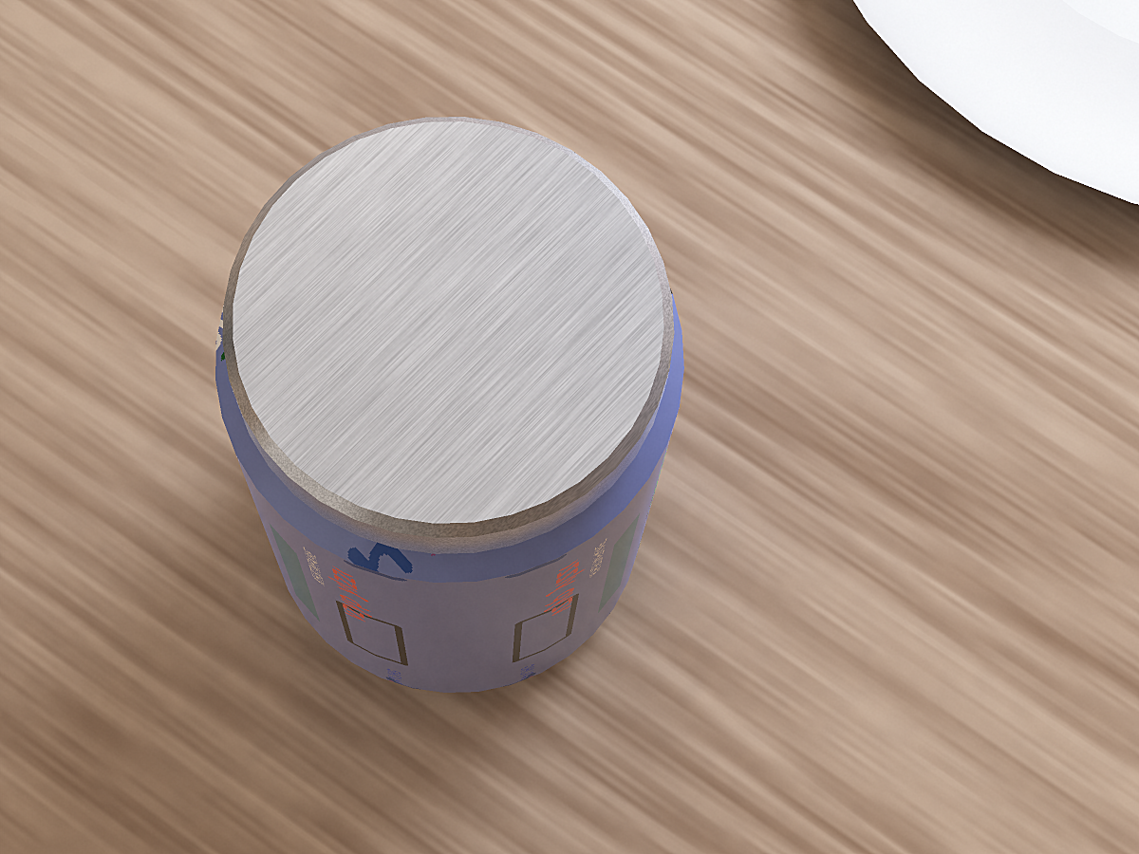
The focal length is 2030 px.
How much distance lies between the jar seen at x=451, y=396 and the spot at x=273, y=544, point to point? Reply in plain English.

3.2 in

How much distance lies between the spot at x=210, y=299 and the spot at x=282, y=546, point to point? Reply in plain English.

Best guess: 4.6 in.

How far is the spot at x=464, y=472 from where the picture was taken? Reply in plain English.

I'd say 13.8 in.

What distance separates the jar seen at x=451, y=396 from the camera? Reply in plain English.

About 13.9 in from the camera.

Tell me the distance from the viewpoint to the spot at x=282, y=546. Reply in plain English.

I'd say 15.7 in.

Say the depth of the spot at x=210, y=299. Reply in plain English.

19.6 in.

